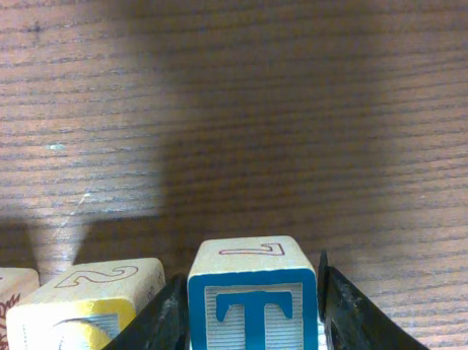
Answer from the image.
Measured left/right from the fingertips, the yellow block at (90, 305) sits 36 millimeters to the left.
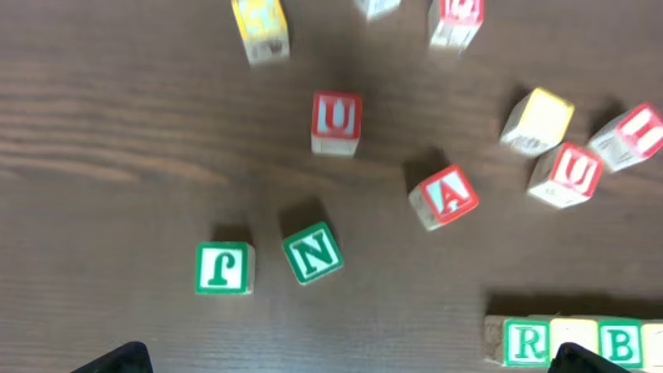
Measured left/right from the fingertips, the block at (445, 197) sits 62 millimeters to the right.
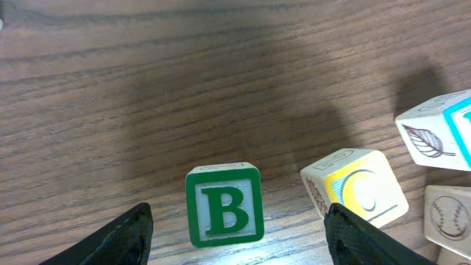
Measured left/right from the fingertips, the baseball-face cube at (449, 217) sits 106 millimeters to the right.
